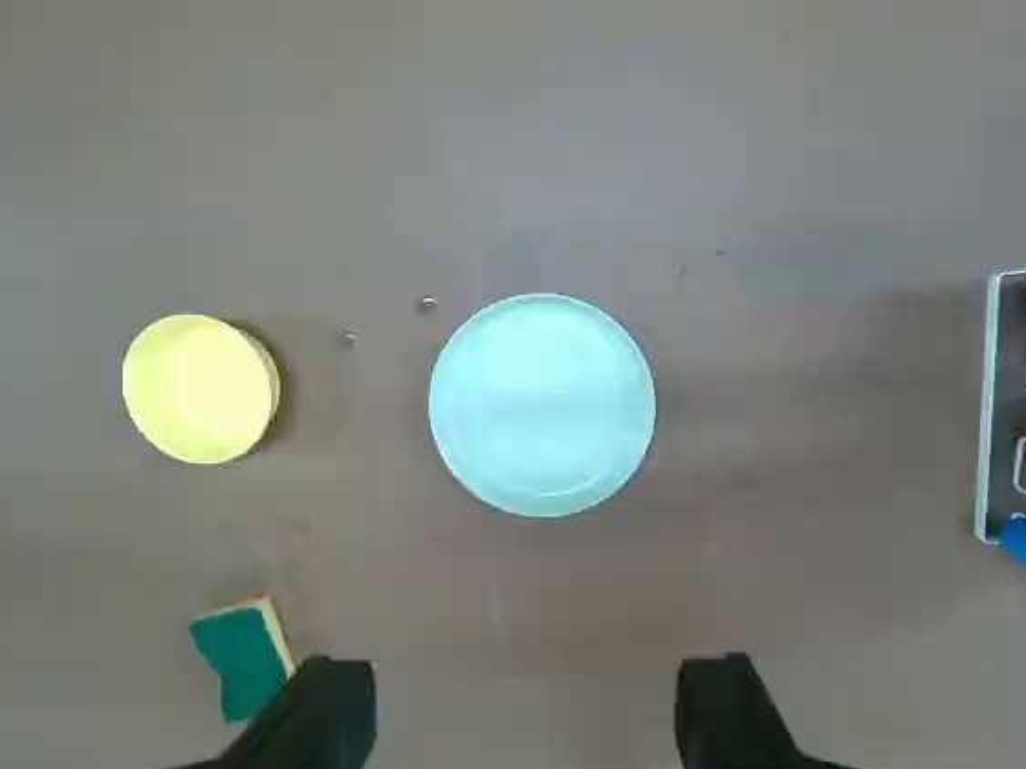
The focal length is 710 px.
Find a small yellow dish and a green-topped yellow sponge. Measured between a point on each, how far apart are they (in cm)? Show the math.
Small yellow dish: pixel (202, 389), depth ≈ 59.1 cm
Green-topped yellow sponge: pixel (239, 656), depth ≈ 62.4 cm
Difference in the image plane ≈ 23.5 cm
Depth difference = 62.4 − 59.1 = 3.3 cm
Total distance = √(difference in the image plane² + depth difference²) = √(23.5² + 3.3²) = 23.7 cm
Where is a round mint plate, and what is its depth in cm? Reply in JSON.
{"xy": [543, 403], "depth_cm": 59.0}
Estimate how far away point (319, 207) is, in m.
0.56
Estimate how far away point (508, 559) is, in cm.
62.6
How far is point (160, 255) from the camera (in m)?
0.57
